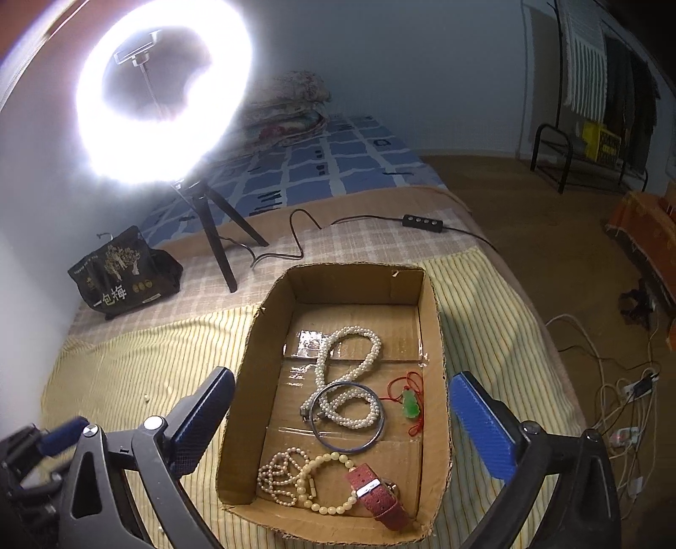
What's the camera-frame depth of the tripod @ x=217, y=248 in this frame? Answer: 37.0cm
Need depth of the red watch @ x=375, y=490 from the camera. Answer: 14.2cm
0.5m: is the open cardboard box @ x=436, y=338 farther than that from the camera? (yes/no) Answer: No
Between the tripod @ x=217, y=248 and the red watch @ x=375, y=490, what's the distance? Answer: 37.6cm
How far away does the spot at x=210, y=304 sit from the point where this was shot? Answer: 37.5cm
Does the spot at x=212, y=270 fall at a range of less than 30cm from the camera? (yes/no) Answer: No
